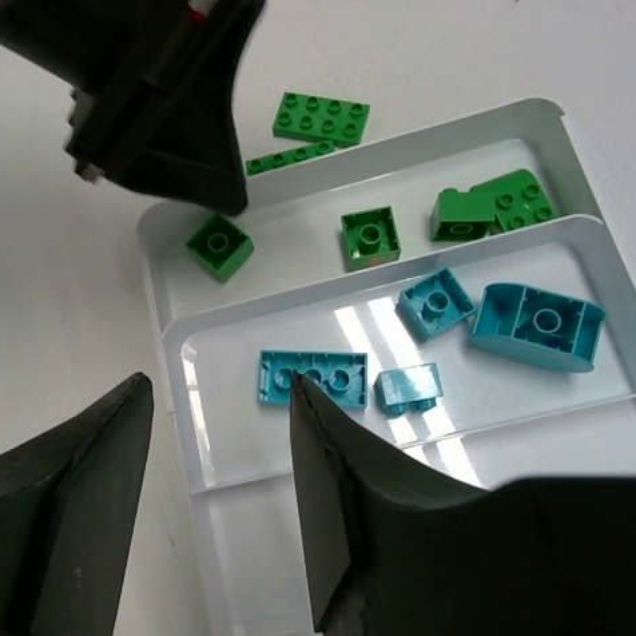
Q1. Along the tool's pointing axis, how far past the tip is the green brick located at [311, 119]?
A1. 10.5 in

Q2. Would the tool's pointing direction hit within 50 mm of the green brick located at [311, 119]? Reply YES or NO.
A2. NO

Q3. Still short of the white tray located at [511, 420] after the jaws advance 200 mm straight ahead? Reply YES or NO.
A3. NO

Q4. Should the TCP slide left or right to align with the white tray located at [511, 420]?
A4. right

